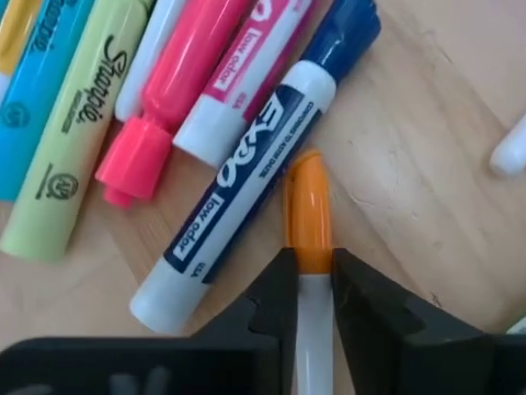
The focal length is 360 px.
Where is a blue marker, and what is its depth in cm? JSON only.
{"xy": [11, 143], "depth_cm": 11.4}
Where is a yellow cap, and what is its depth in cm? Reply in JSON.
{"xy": [9, 43], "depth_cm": 12.2}
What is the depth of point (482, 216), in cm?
11.4
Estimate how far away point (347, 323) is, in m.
0.087
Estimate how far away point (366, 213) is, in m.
0.117
